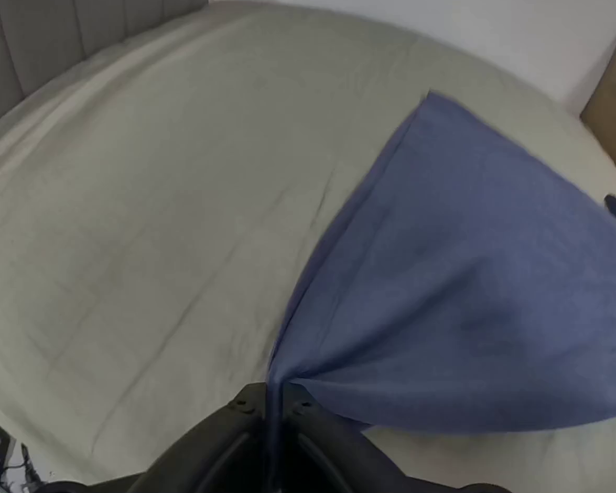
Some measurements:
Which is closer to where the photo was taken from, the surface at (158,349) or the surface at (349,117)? the surface at (158,349)
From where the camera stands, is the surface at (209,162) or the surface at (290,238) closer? the surface at (290,238)
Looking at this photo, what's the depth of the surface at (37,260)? 158 millimeters
